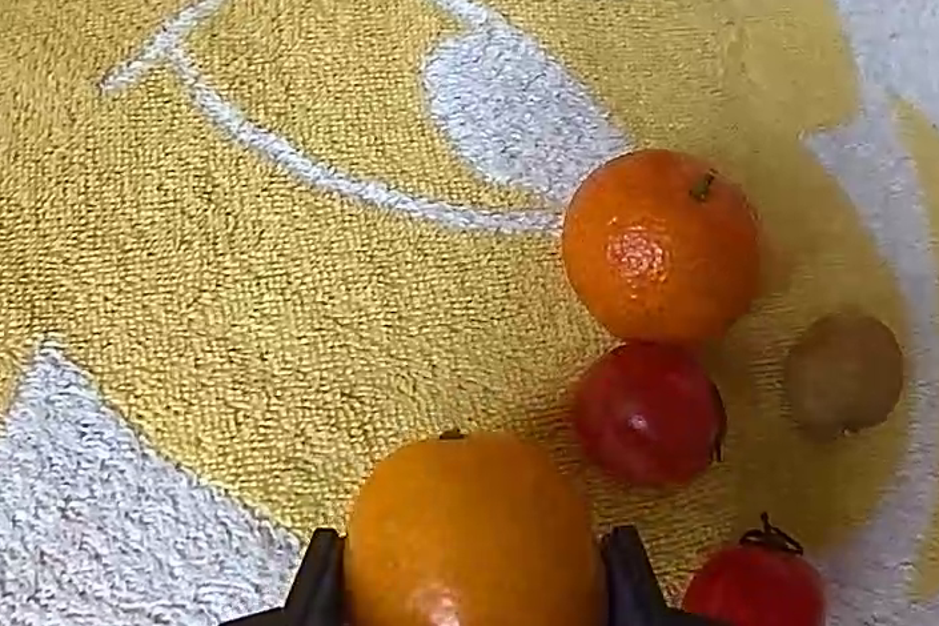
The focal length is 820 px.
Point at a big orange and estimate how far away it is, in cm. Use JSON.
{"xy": [470, 596], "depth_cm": 9.9}
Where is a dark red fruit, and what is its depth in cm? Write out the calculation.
Location: (646, 412)
Edge pixels: (573, 407), (724, 424)
Size in pixels = √((724 − 573)² + (424 − 407)²) = 152 px
Physical size ≈ 2.9 cm
Distance = focal length × physical size / size in pixels = 820 × 2.9 / 152 = 15.6 cm
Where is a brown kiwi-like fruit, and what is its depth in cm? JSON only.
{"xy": [846, 372], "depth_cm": 15.7}
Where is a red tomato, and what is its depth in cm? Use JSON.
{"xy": [757, 602], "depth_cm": 13.5}
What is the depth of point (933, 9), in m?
0.24
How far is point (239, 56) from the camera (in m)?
0.17
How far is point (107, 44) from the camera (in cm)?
16.6
